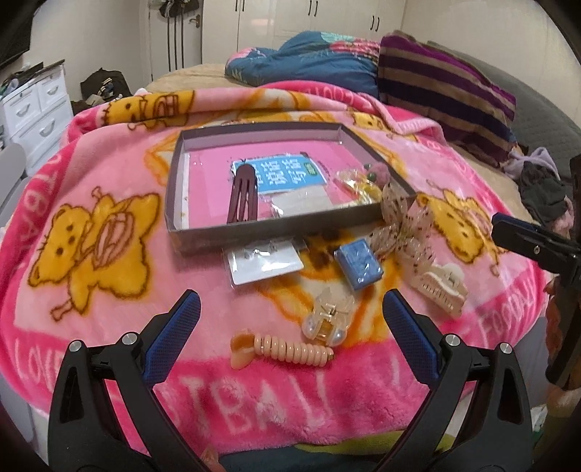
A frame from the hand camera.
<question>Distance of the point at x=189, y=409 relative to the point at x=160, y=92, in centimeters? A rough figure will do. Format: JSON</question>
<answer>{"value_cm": 97}</answer>
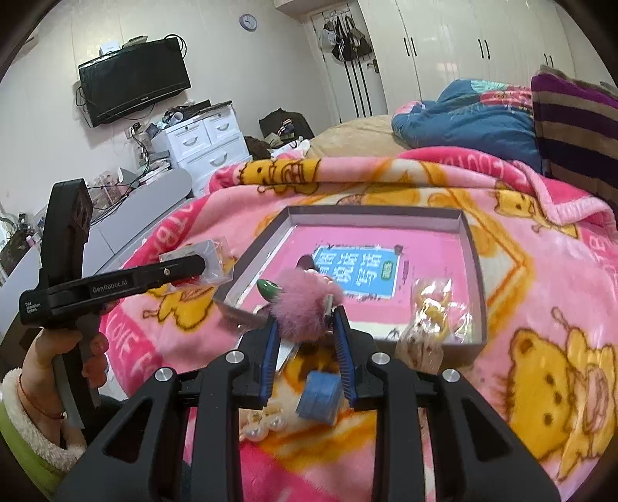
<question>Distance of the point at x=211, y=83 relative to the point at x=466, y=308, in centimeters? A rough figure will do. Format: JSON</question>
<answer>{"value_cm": 214}</answer>
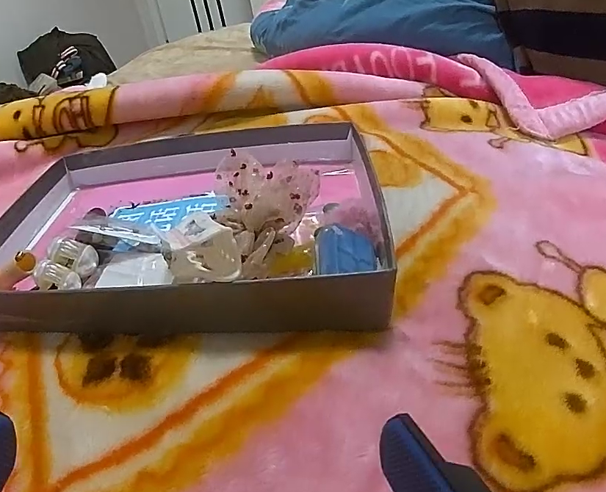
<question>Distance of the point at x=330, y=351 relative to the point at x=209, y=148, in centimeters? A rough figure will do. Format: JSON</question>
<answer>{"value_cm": 26}</answer>
